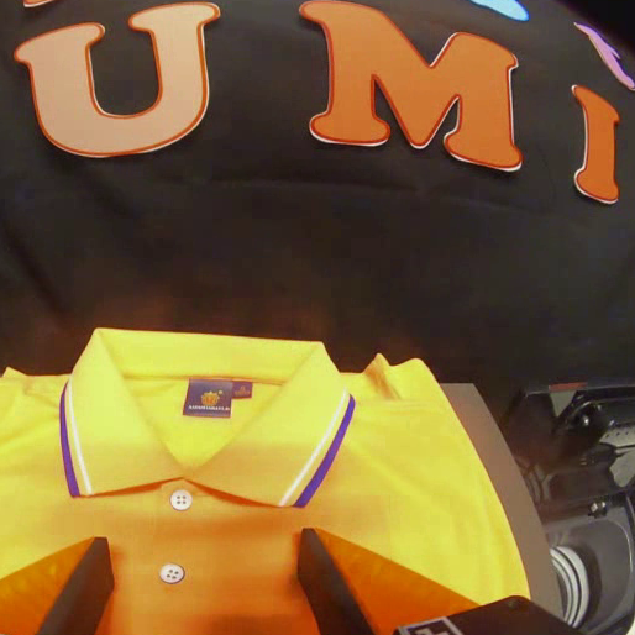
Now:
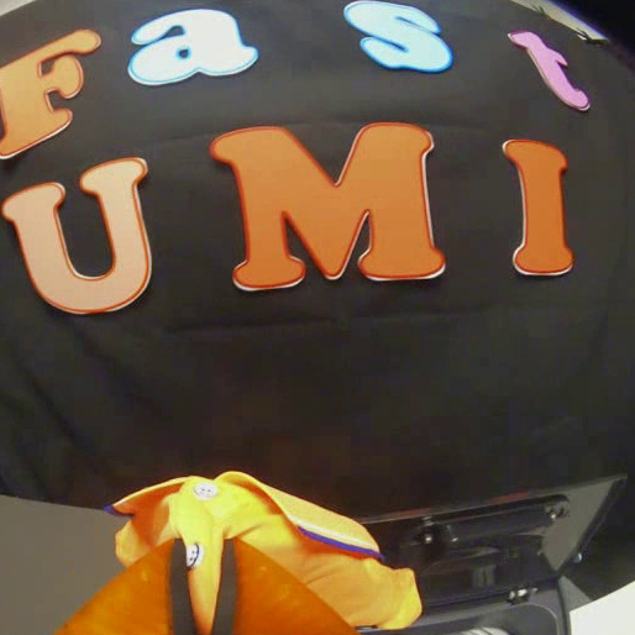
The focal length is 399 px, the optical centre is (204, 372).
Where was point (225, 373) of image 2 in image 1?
[277, 236]
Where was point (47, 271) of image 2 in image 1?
[63, 111]
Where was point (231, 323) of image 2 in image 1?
[293, 176]
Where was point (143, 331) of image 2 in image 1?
[180, 178]
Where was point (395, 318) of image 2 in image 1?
[467, 202]
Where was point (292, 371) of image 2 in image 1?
[355, 241]
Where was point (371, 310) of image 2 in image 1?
[447, 189]
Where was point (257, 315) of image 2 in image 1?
[326, 172]
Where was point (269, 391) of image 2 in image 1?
[326, 262]
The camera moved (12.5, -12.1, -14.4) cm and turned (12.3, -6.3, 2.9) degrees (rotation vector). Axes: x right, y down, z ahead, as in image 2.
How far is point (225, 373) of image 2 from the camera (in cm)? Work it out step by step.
Same point in image 1: (277, 236)
Lens distortion: too large to triangulate
Estimated depth ≈ 72.7 cm
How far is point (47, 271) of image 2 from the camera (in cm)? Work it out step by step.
Same point in image 1: (63, 111)
Lens distortion: too large to triangulate
Estimated depth ≈ 69.2 cm
